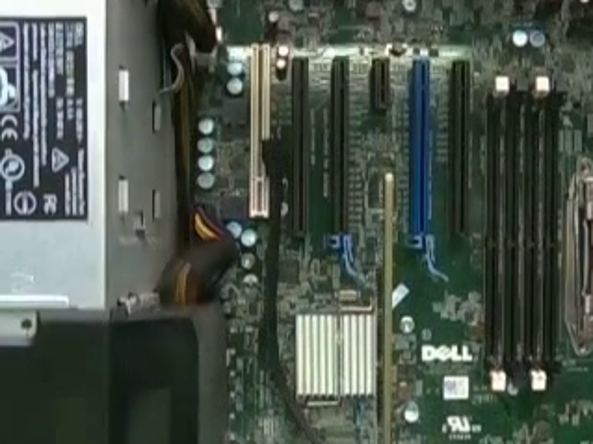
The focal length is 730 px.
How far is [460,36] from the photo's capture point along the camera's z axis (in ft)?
1.257

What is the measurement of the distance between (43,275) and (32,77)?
0.206 ft

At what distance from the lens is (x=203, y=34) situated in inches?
12.72

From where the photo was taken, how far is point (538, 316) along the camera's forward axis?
375mm

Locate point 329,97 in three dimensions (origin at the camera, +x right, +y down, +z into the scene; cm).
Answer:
(1.8, -6.4, 38.1)

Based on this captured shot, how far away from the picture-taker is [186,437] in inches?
10.13

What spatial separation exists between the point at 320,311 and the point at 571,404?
0.464 feet

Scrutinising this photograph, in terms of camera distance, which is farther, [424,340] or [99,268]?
[424,340]

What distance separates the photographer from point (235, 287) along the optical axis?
0.379 metres

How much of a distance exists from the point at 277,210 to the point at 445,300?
0.324 feet

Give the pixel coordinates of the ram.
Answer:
(387, 363)

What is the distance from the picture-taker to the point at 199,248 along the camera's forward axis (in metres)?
0.316

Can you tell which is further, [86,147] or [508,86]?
[508,86]

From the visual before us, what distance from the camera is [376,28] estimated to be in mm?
384

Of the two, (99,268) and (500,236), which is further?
(500,236)

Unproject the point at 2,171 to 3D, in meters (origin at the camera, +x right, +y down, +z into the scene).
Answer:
(-0.092, -0.016, 0.234)

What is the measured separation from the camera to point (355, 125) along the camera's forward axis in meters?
0.382
